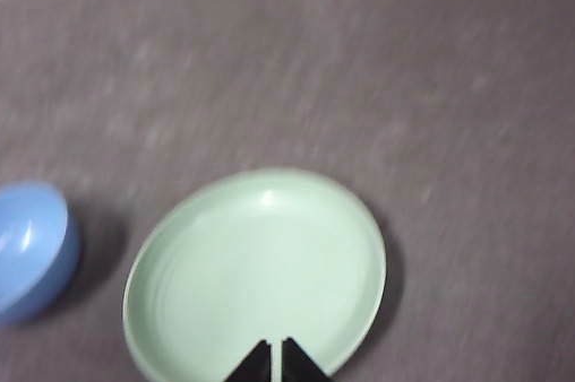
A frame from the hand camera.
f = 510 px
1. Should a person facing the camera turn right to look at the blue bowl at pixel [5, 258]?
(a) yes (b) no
(a) yes
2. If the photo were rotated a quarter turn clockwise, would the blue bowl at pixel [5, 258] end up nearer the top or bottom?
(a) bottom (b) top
(b) top
